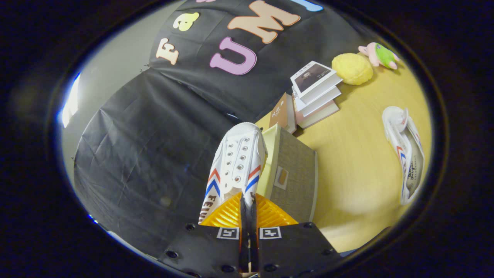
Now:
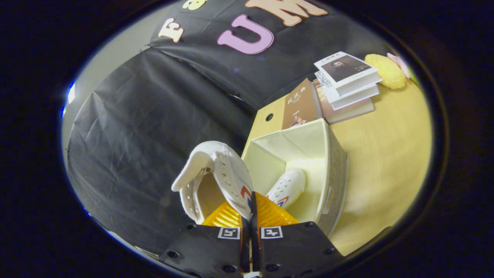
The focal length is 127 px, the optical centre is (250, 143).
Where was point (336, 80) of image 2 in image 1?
[301, 90]
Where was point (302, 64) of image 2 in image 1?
[283, 79]
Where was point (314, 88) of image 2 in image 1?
[291, 100]
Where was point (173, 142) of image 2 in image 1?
[178, 157]
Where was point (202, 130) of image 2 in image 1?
[203, 147]
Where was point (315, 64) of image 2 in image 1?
[291, 78]
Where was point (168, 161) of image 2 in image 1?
[175, 173]
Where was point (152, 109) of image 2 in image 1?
[158, 128]
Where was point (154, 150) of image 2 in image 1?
[162, 164]
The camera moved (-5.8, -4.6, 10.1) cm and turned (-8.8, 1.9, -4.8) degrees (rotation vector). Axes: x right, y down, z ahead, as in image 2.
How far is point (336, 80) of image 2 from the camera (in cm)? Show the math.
Same point in image 1: (301, 90)
Lens distortion: too large to triangulate
Depth by eye ≈ 25.3 cm
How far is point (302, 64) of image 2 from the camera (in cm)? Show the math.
Same point in image 1: (283, 79)
Lens distortion: too large to triangulate
Depth by eye ≈ 60.9 cm
